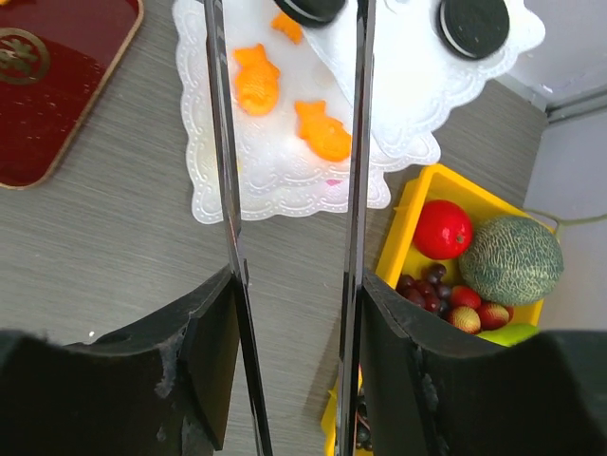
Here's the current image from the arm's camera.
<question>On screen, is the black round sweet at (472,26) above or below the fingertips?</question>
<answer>Above.</answer>
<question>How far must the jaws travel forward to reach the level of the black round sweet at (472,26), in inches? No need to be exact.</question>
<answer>6 inches.</answer>
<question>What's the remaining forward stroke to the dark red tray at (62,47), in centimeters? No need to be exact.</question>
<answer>30 centimeters.</answer>
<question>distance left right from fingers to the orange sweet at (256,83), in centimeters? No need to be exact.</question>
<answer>Left by 4 centimeters.</answer>
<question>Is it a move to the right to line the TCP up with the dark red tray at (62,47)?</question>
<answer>Nope.</answer>
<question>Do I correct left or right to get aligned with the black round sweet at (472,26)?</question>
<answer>Right.</answer>
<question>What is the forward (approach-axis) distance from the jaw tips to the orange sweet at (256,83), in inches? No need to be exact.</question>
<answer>8 inches.</answer>
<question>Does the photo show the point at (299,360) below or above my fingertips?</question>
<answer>Below.</answer>
